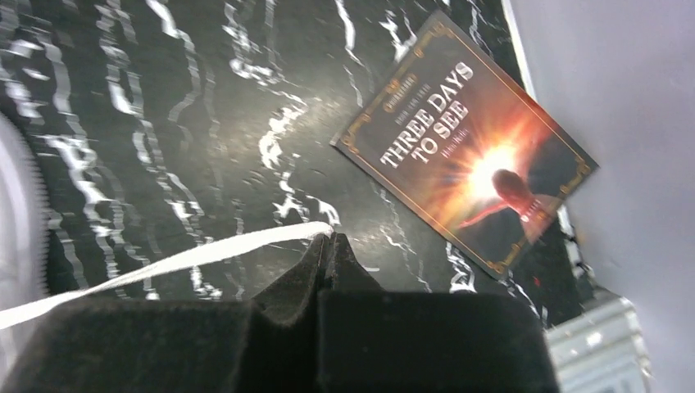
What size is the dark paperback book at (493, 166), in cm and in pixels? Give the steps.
Actual span ~ 20.3 cm
Edge pixels: (390, 80), (554, 217)
Span in the image = sqrt((554 - 390)**2 + (217 - 80)**2) = 214 px
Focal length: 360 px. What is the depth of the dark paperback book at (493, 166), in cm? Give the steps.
Distance from the camera = focal length * actual span / span in the image = 360 * 20.3 / 214 = 34.1 cm
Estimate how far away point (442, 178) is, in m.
0.322
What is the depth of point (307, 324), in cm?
5.2
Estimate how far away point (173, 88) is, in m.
0.293
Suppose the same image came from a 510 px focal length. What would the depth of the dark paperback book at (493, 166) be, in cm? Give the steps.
Distance from the camera = focal length * actual span / span in the image = 510 * 20.3 / 214 = 48.4 cm
